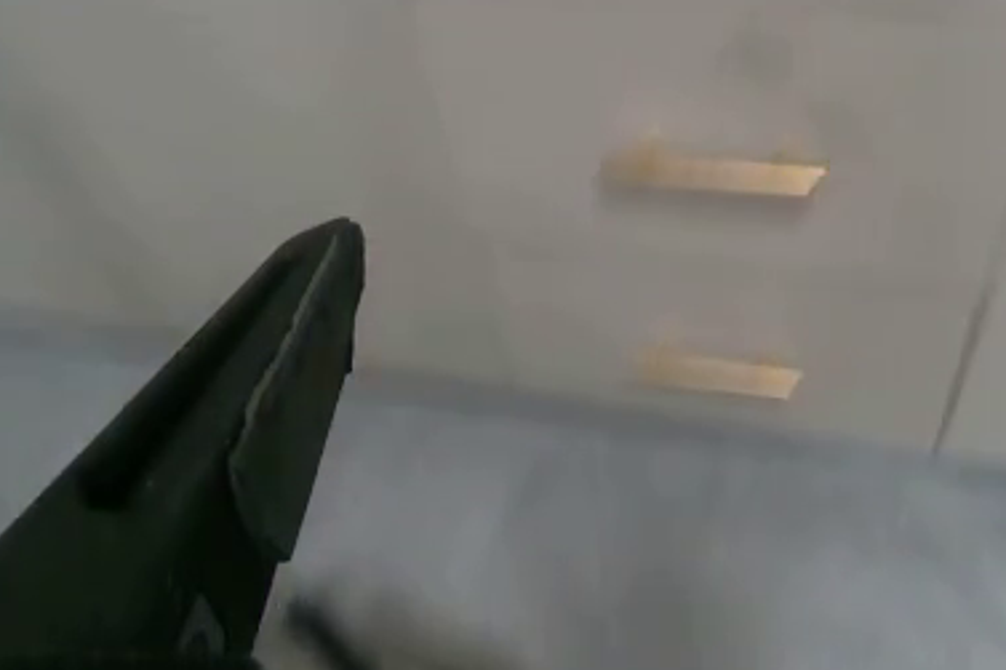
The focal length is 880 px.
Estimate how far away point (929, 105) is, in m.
0.55
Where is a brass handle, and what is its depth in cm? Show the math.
Pixel: (647, 166)
Endpoints: (607, 160), (816, 186)
Apparent span = sqrt((816 - 607)^2 + (186 - 160)^2) = 211 px
Physical span ≈ 15.0 cm
Distance from the camera = focal length * physical span / apparent span = 880 * 15.0 / 211 = 62.6 cm
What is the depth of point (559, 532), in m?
0.82
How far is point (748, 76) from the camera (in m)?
0.56
